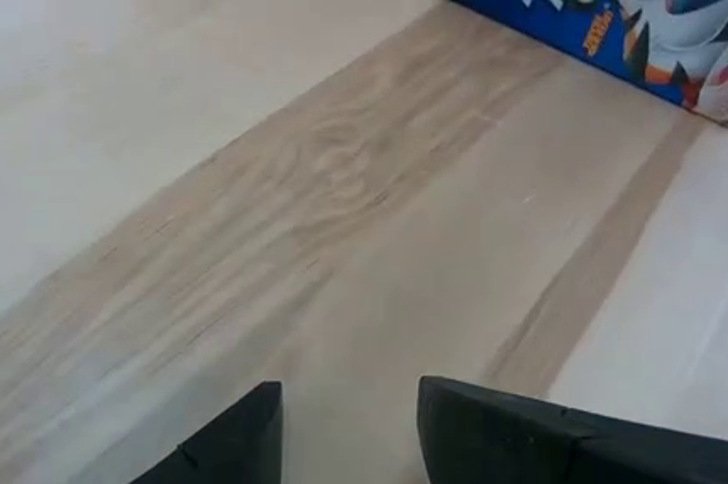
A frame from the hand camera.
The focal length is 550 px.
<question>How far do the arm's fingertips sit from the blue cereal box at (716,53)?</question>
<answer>Around 170mm to the blue cereal box at (716,53).</answer>
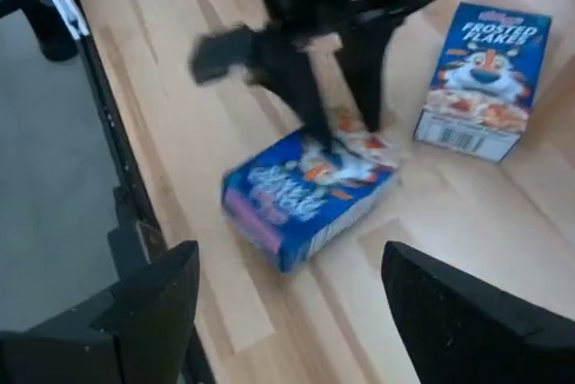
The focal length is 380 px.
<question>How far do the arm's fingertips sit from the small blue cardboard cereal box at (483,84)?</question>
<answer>Around 268mm to the small blue cardboard cereal box at (483,84).</answer>
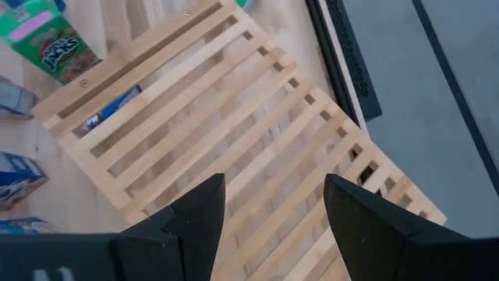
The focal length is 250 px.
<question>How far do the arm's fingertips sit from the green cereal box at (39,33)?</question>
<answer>Around 385mm to the green cereal box at (39,33).</answer>
